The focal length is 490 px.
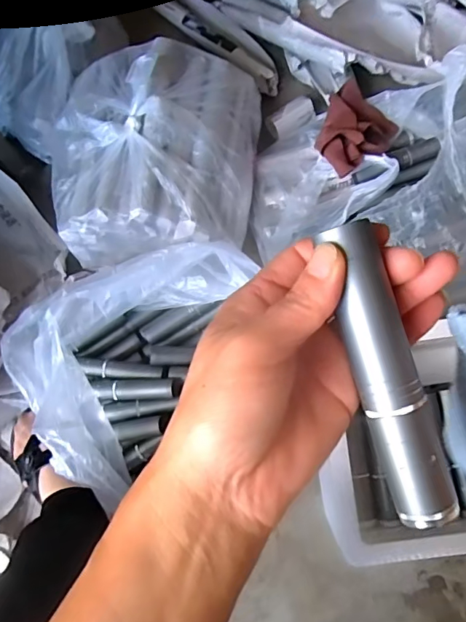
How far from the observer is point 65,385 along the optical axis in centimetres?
56.5

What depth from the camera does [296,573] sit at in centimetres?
62.8

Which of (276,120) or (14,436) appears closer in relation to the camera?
(14,436)

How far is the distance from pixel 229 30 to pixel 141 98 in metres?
0.281

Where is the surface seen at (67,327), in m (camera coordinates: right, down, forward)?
(-0.208, 0.021, 0.613)

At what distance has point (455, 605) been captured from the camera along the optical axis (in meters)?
0.594

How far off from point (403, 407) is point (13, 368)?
1.776ft

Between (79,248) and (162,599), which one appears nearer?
(162,599)

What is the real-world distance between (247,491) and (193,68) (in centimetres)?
65.3

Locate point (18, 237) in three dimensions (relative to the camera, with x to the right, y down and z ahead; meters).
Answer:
(-0.325, -0.112, 0.739)

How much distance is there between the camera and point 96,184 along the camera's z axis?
0.648 m

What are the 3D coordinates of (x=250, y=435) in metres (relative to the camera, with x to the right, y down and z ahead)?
(0.006, 0.047, 0.185)

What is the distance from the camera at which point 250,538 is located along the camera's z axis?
194mm

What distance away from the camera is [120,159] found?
25.41 inches

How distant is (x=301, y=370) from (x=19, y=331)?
0.502m

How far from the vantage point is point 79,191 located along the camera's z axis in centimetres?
66.2

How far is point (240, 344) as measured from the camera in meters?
0.188

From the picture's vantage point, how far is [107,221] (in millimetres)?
627

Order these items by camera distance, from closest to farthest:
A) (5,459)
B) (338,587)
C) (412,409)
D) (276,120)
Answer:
(412,409) → (338,587) → (5,459) → (276,120)

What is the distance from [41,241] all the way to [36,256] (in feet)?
0.087

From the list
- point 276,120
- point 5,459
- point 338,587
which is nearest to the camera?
point 338,587

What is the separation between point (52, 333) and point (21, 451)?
18.1cm

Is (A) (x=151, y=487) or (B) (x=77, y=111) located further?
(B) (x=77, y=111)
